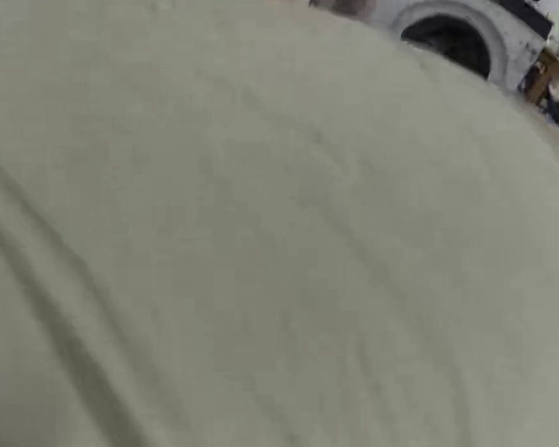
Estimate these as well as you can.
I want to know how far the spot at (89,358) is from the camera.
121 mm
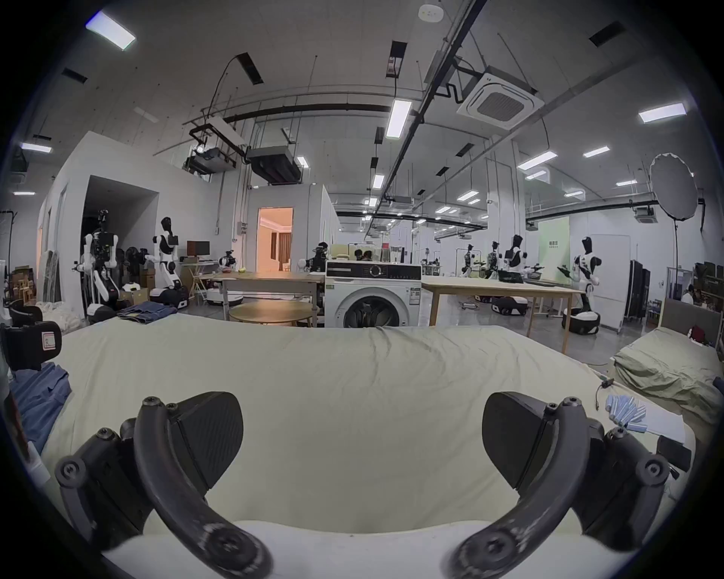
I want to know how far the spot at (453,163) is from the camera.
7441 mm
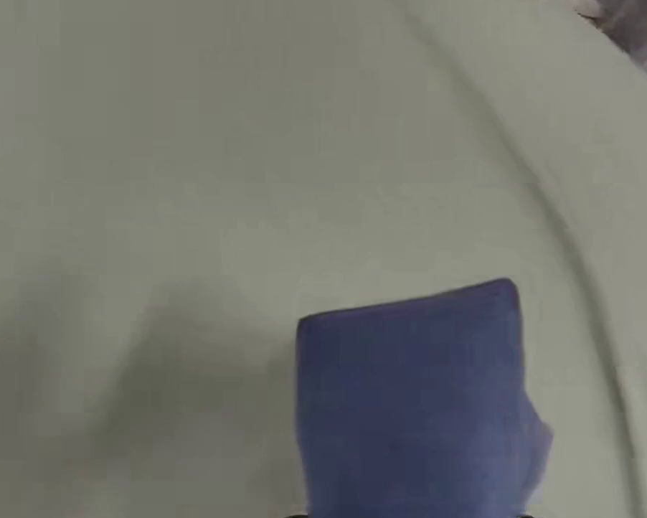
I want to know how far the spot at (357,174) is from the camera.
277 mm
